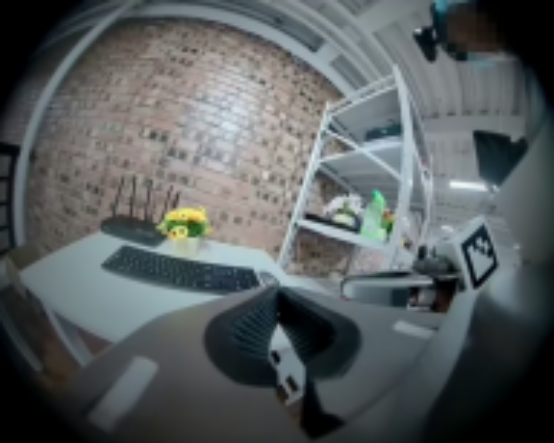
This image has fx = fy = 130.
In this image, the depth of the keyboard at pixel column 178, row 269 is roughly 290 millimeters.
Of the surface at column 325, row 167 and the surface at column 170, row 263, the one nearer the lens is the surface at column 170, row 263.
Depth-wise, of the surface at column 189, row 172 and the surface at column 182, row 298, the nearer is the surface at column 182, row 298.
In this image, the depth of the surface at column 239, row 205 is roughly 711 millimeters.
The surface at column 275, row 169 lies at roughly 761 millimeters from the camera.
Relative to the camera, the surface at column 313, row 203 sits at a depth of 921 millimeters.
